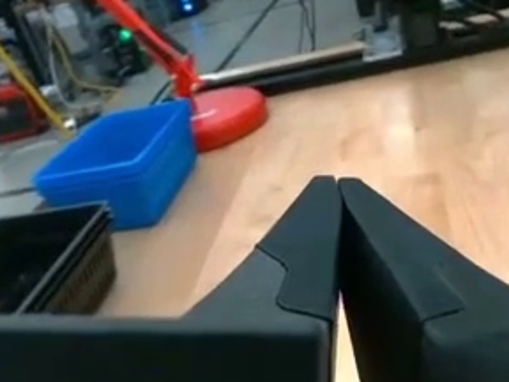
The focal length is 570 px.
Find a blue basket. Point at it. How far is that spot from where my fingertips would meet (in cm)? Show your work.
Where the fingertips would meet: at (335, 210), depth ~ 11.0 cm
Blue basket: at (122, 177), depth ~ 49.9 cm
Ahead = object depth - fingertip depth = 49.9 - 11.0 = 38.9 cm
Right of the fingertips ~ -14.9 cm
Down from the fingertips ~ 4.0 cm
Distance = sqrt(ahead**2 + right**2 + down**2) = sqrt(38.9**2 + (-14.9)**2 + 4.0**2) = 41.8 cm
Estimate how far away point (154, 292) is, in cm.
43.1
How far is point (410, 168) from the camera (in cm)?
50.0
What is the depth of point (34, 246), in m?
0.462
